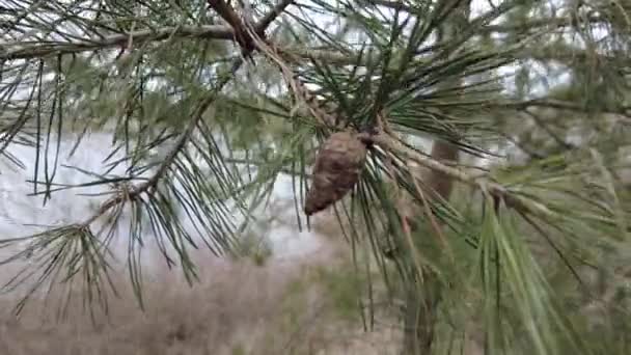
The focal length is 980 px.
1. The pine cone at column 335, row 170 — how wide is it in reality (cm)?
2.7 centimetres
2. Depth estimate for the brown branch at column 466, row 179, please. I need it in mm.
535 millimetres
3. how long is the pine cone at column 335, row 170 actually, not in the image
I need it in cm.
5.4 centimetres
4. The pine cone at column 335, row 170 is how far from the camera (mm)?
564 millimetres
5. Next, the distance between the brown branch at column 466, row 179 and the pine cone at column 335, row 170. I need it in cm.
7.7 centimetres
